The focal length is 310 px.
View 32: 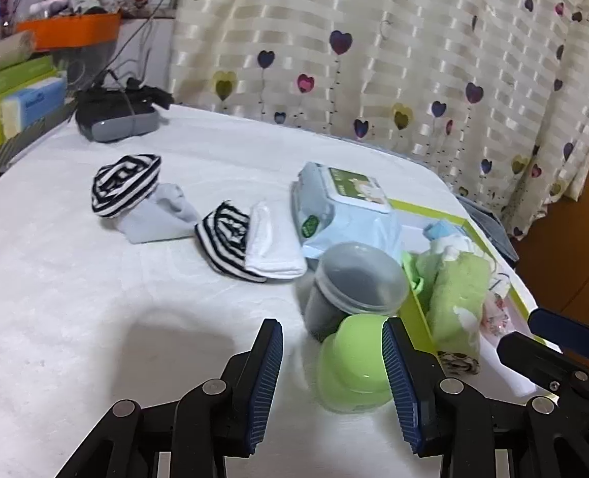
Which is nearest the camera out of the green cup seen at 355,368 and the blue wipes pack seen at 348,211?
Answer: green cup
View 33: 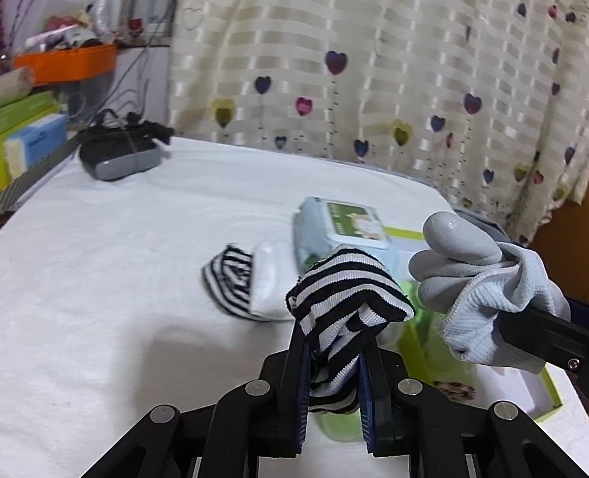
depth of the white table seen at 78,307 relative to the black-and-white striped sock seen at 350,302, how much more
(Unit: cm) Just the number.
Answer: 14.9
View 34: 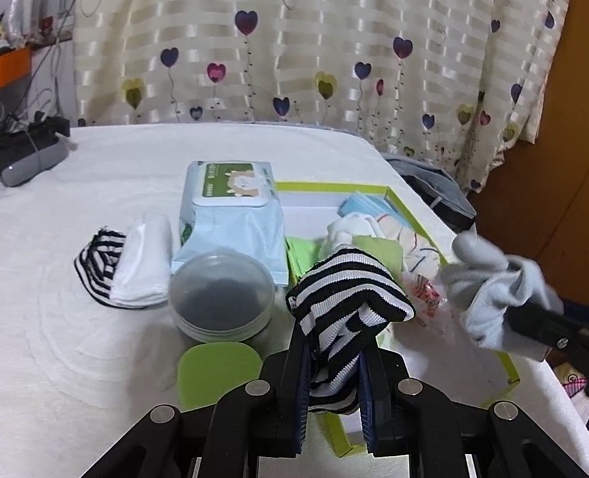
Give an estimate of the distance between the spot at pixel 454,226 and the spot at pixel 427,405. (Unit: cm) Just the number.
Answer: 70.9
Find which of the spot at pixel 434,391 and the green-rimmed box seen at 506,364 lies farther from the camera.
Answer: green-rimmed box seen at 506,364
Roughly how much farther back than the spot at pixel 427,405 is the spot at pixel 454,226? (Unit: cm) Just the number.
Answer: 61.3
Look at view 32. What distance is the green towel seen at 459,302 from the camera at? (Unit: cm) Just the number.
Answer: 23.7
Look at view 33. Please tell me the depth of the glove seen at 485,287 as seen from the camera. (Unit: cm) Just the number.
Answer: 10.1
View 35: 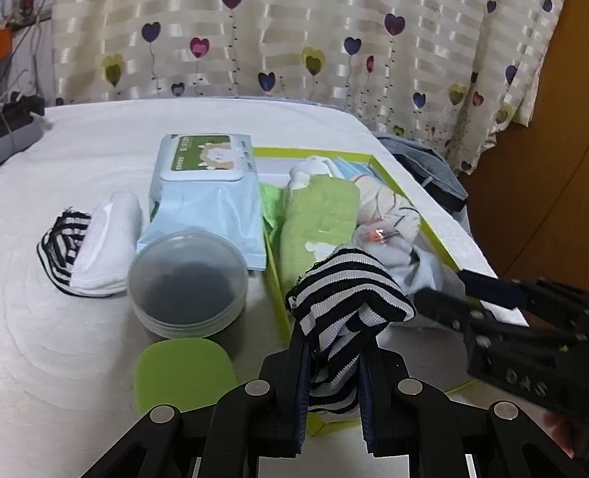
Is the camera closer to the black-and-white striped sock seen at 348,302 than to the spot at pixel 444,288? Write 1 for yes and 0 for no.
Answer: 1
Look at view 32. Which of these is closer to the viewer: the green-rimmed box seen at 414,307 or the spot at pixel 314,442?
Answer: spot at pixel 314,442
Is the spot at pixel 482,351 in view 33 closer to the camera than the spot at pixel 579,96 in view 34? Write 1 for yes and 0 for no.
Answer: 1
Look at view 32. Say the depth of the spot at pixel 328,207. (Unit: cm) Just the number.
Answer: 28.0
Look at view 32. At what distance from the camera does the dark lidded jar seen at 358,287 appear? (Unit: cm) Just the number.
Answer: 21.4
